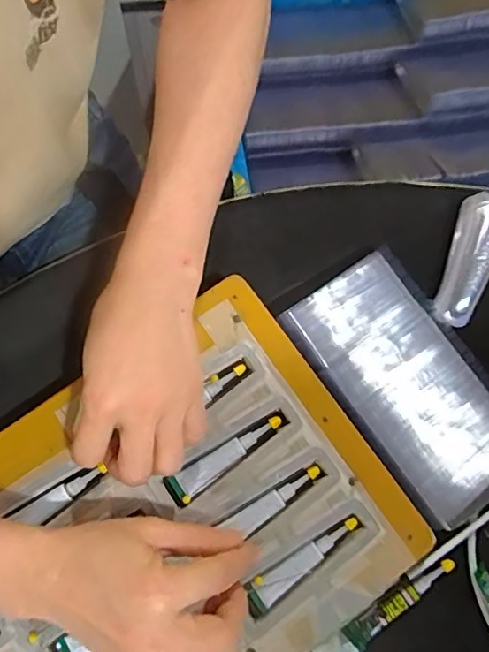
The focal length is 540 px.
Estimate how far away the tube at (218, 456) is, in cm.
36.3
